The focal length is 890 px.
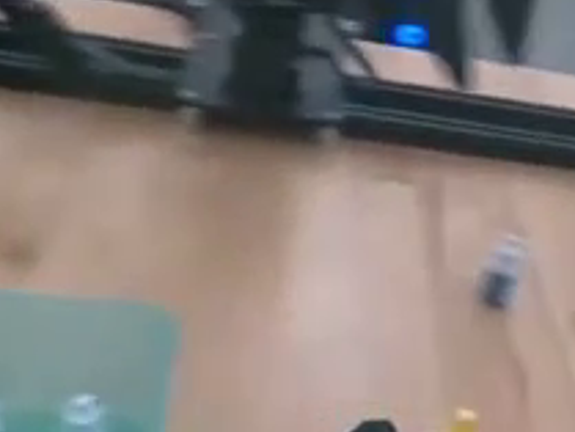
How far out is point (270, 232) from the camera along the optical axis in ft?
2.010

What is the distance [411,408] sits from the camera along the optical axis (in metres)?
0.488

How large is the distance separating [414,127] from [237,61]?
14.8 centimetres

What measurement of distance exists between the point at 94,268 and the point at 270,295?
0.106 m

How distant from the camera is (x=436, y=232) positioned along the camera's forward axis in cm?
63.9

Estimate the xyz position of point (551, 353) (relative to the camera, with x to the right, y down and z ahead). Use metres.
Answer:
(0.166, 0.086, 0.541)

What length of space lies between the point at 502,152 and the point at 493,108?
0.174ft

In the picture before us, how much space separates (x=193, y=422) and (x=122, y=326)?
0.069 metres

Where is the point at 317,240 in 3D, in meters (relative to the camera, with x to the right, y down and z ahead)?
(0.022, 0.017, 0.613)

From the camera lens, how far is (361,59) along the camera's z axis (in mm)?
817

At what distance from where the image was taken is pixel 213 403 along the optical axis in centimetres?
47.7

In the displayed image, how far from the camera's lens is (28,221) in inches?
23.26

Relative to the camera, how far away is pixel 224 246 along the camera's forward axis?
594 mm

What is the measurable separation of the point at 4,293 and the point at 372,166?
34.6 centimetres

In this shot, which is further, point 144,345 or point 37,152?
point 37,152

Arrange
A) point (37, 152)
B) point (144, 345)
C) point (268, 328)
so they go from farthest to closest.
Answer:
point (37, 152), point (268, 328), point (144, 345)

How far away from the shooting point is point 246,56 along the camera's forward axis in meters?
0.703

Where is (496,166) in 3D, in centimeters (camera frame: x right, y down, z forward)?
(17.4, -4.1, 73.4)

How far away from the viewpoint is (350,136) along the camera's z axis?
738mm

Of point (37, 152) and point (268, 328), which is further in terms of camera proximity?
point (37, 152)

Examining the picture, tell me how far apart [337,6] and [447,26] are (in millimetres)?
228

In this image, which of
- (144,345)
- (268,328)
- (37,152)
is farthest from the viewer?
(37,152)
